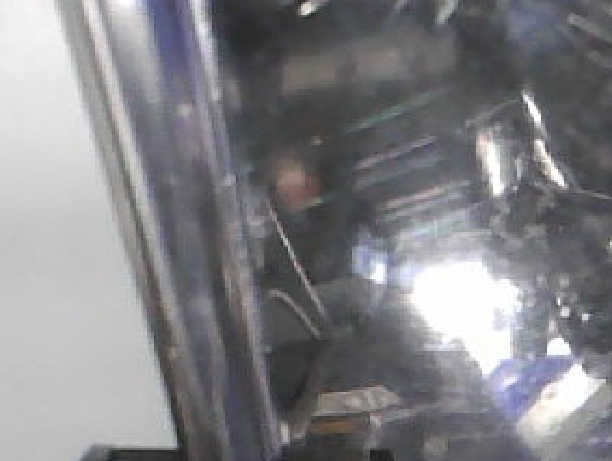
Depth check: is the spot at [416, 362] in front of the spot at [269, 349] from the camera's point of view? no
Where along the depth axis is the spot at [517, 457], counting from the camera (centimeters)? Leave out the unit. 18.9
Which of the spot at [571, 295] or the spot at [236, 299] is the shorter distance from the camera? spot at [236, 299]
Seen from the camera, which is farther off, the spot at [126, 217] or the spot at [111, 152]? spot at [111, 152]
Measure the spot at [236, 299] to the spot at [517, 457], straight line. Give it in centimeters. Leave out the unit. 7.4
